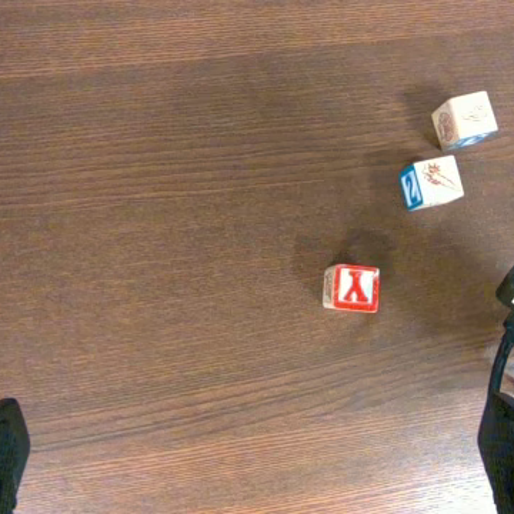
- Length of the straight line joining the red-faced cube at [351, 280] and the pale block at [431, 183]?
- roughly 90 mm
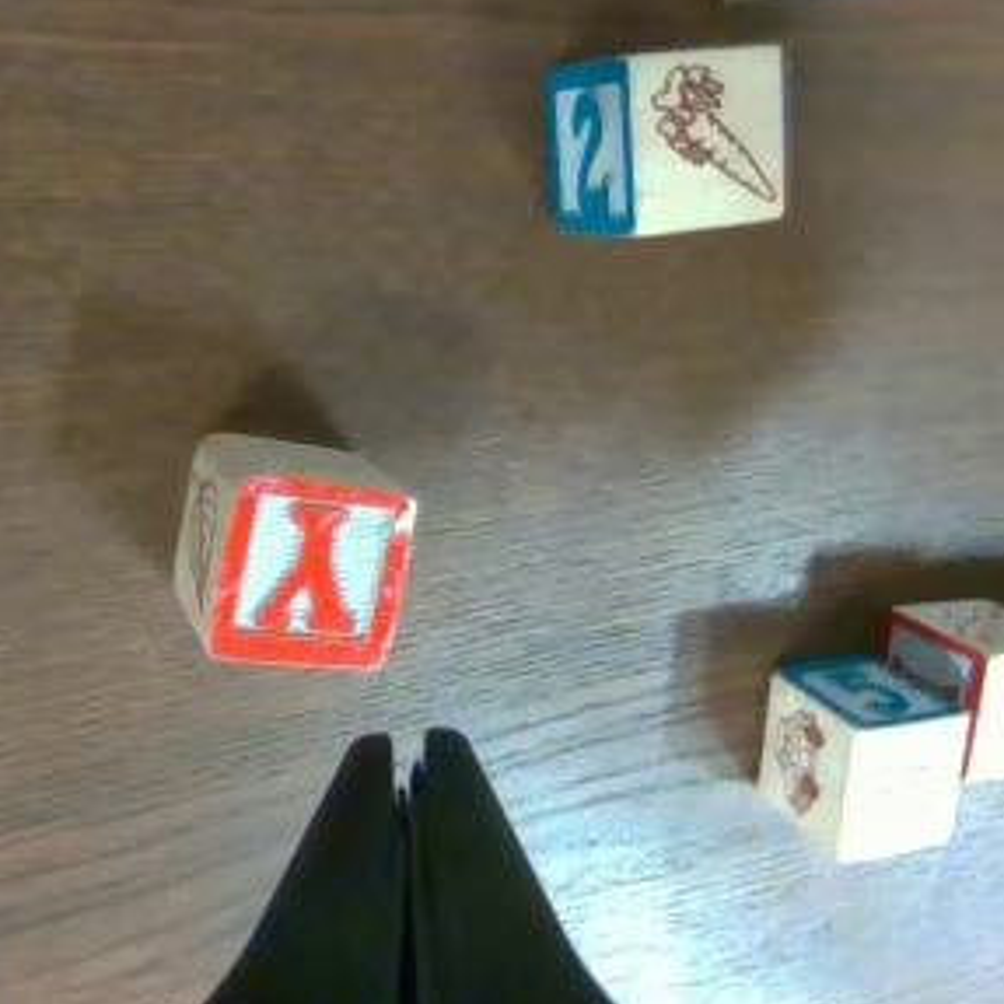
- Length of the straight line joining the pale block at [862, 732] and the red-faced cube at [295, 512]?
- roughly 133 mm
